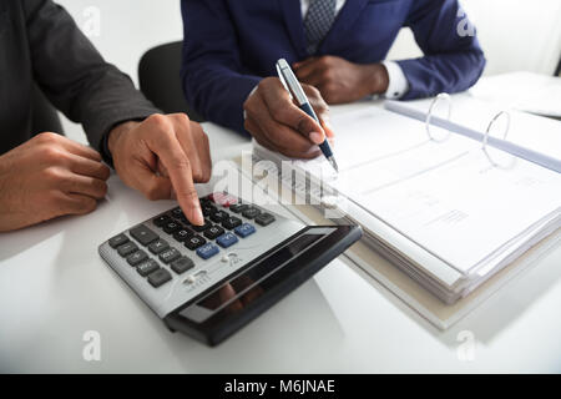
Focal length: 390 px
From the lens, the calculator display screen located at (254, 278) is about 24.1 cm away.
The segment joining the calculator display screen located at (254, 278) and the shirt cuff located at (395, 81) has a length of 46.8 cm.
Of the shirt cuff located at (395, 81) and the calculator keypad located at (188, 236), the camera is closer to the calculator keypad.
As far as I can tell, the calculator located at (221, 263) is 26.6 cm from the camera.
Along the camera's viewing axis, the spot at pixel (44, 328) is 24.1 cm out.
